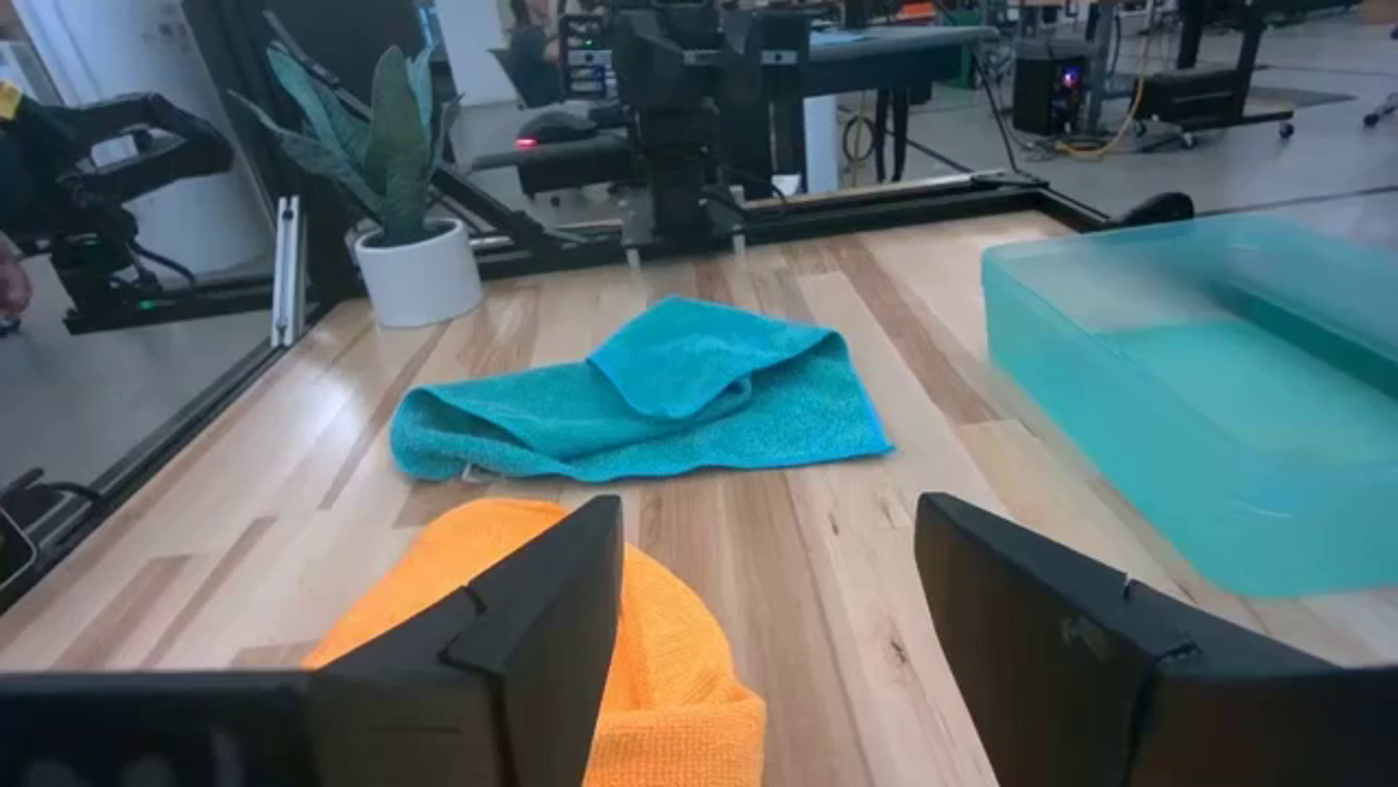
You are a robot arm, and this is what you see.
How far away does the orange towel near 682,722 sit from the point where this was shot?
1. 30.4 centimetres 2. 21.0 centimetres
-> 2. 21.0 centimetres
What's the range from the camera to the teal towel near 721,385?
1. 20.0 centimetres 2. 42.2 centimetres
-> 2. 42.2 centimetres
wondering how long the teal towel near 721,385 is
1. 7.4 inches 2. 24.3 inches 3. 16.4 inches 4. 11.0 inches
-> 4. 11.0 inches
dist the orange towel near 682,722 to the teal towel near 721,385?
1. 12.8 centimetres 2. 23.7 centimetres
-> 2. 23.7 centimetres
